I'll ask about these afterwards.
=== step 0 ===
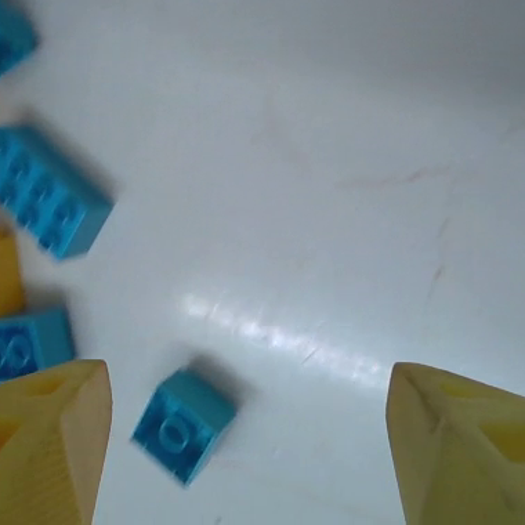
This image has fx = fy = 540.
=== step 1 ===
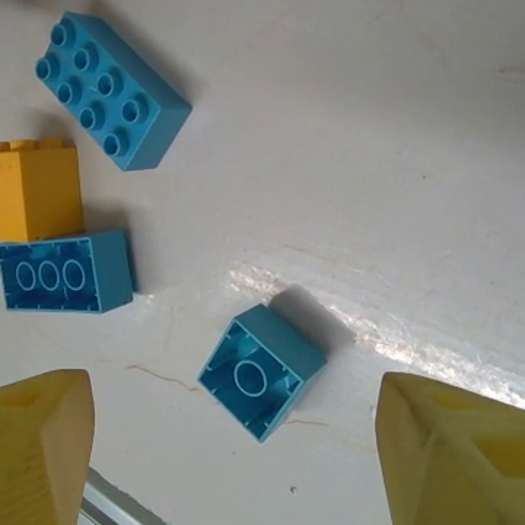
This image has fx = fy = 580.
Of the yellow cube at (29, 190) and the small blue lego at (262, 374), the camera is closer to the small blue lego.
